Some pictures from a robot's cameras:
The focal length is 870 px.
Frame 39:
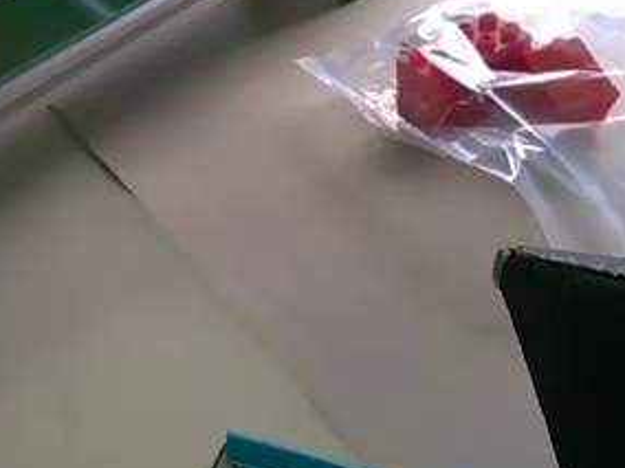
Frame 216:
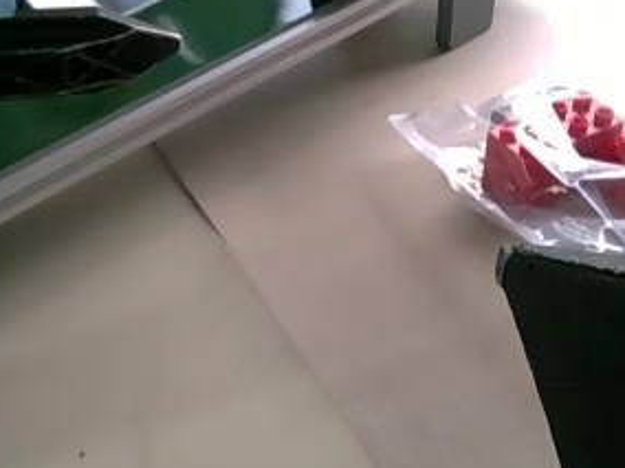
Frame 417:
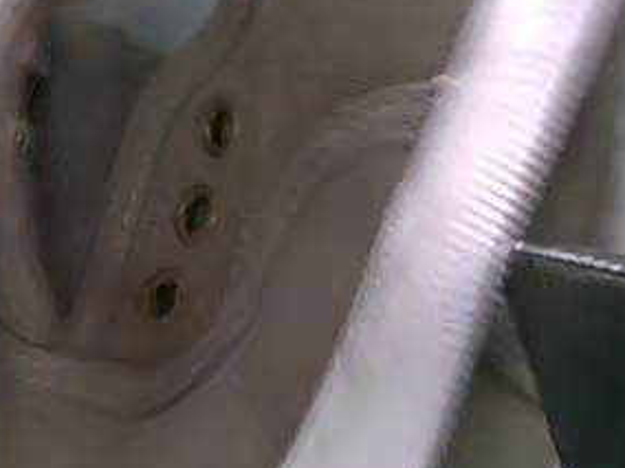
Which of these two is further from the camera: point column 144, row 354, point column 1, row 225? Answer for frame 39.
point column 1, row 225
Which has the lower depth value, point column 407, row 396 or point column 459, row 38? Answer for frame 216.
point column 407, row 396
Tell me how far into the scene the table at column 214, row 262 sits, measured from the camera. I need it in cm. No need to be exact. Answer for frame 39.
38 centimeters
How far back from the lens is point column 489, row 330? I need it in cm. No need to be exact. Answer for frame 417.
10 centimeters
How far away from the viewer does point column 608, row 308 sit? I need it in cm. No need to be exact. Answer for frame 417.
9 centimeters
